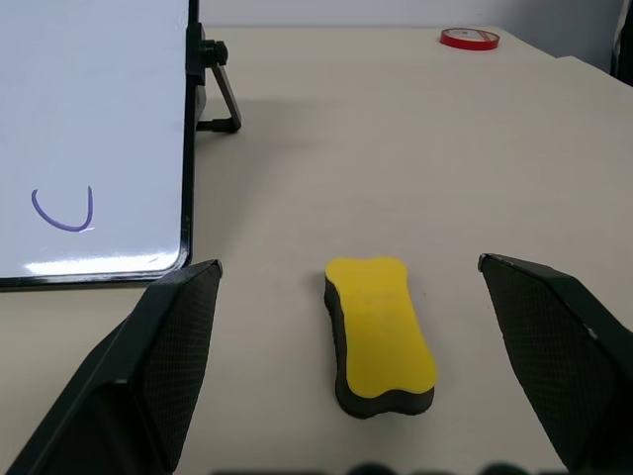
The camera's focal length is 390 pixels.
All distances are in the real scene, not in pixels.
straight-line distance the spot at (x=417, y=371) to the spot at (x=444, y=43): 0.57 metres
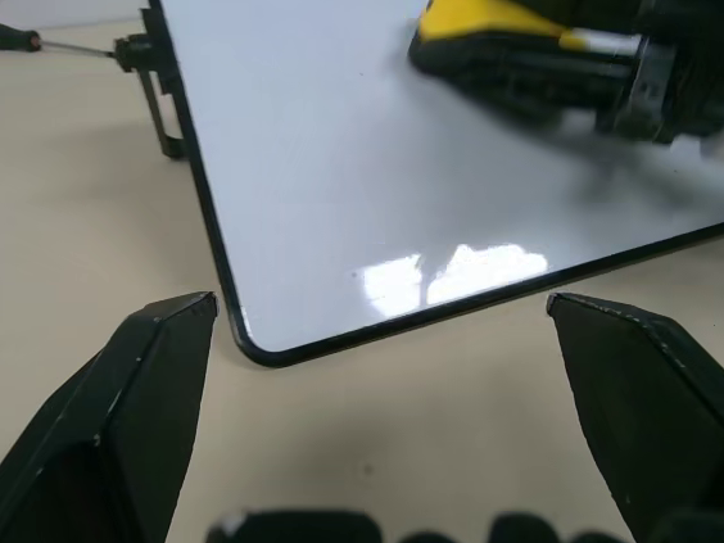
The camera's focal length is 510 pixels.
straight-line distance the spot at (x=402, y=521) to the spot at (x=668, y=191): 0.17 metres
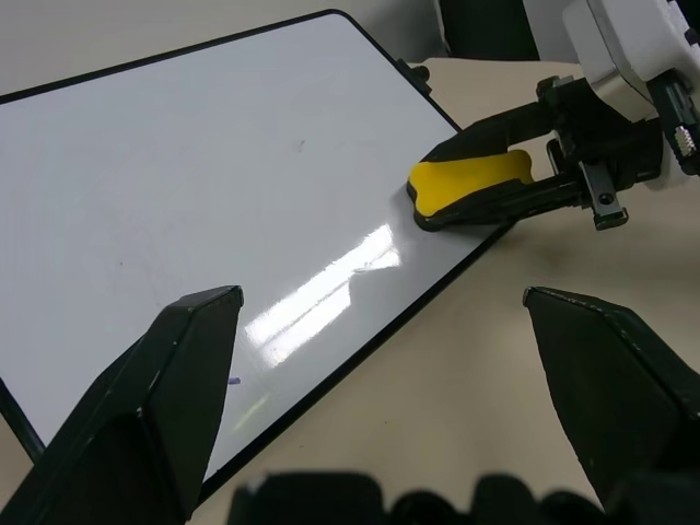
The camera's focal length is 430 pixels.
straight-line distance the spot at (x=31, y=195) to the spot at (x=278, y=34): 0.17 metres
